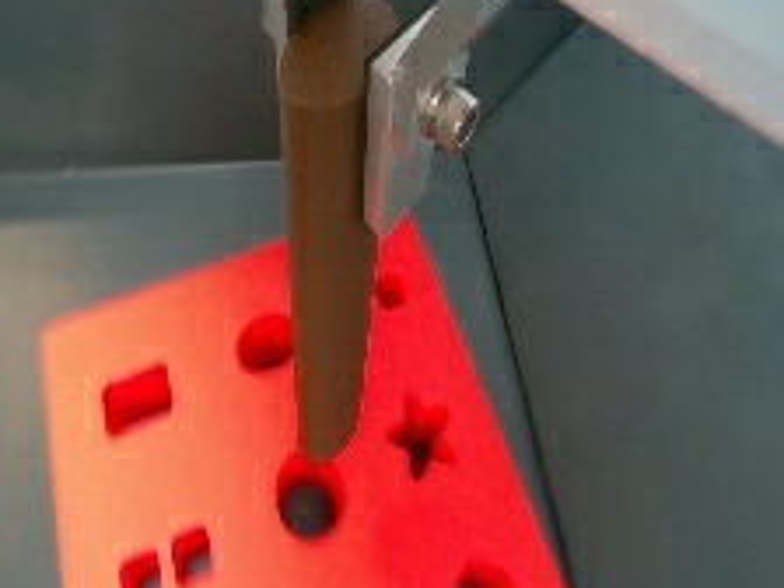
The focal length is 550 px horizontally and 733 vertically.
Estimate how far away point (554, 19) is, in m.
0.397
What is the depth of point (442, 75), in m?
0.111
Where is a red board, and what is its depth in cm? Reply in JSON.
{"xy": [208, 565], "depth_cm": 28.0}
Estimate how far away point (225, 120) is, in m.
0.410
